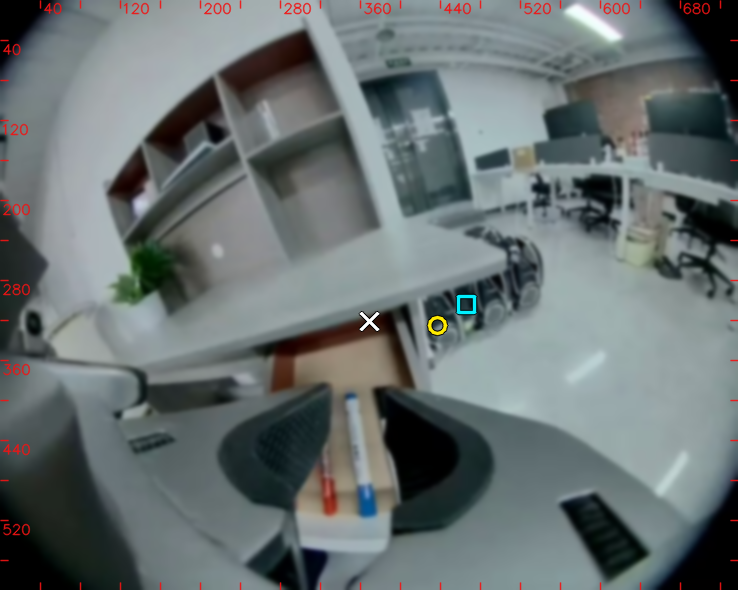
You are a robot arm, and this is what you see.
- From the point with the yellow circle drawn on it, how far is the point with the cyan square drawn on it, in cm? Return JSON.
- {"answer_cm": 19.9}
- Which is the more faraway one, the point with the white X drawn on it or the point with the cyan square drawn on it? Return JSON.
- {"answer": "point with the cyan square drawn on it"}
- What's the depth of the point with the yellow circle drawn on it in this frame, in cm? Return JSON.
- {"answer_cm": 84.3}
